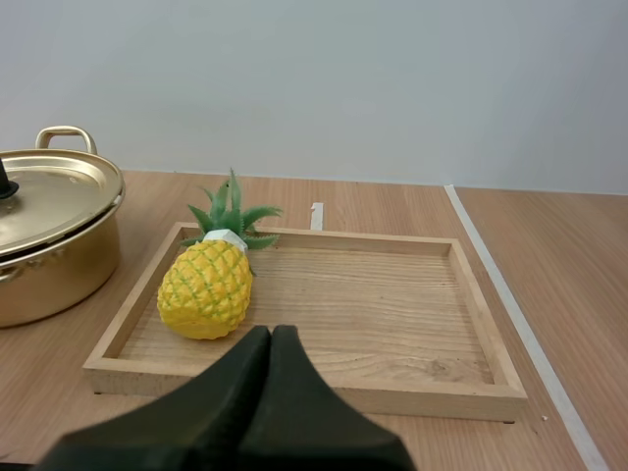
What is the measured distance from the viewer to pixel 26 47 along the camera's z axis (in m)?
0.408

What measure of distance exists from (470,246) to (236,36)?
322 millimetres

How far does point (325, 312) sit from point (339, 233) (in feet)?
0.283

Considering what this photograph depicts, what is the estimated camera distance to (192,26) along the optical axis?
1.278 ft

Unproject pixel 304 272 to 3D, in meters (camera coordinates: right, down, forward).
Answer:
(-0.010, 0.028, 0.324)

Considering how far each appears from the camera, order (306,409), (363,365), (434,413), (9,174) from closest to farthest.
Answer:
1. (306,409)
2. (434,413)
3. (363,365)
4. (9,174)

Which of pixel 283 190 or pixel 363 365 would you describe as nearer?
pixel 363 365

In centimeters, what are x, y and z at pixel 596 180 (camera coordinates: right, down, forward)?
(35.0, -7.4, 47.2)

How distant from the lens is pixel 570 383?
0.253m

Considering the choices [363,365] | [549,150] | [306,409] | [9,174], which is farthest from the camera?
[549,150]

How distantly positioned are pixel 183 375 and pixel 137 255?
16.5 cm

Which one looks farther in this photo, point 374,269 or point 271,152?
point 271,152

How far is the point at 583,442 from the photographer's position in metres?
0.221

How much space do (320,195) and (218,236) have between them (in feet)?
0.661

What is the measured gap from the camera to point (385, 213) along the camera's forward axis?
42.3cm

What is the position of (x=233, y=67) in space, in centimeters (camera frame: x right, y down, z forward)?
(-9.1, -18.8, 41.2)

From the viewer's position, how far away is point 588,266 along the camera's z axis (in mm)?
359

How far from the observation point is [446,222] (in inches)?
16.29

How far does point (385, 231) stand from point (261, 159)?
0.185 meters

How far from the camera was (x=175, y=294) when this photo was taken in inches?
9.22

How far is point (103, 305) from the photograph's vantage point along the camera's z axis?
29.4 cm

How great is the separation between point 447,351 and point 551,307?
0.383ft

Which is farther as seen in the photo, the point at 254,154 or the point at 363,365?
the point at 254,154
